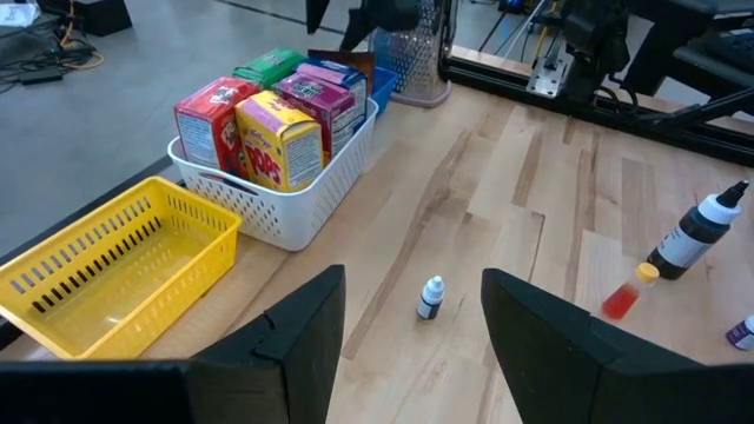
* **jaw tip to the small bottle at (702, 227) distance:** 38.1 centimeters.
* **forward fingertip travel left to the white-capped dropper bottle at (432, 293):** 18.2 centimeters.
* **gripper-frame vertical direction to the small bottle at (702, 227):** Down.
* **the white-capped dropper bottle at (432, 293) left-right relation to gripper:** Right.
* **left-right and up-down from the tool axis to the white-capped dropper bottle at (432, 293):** Right: 3.3 centimeters / down: 11.5 centimeters.
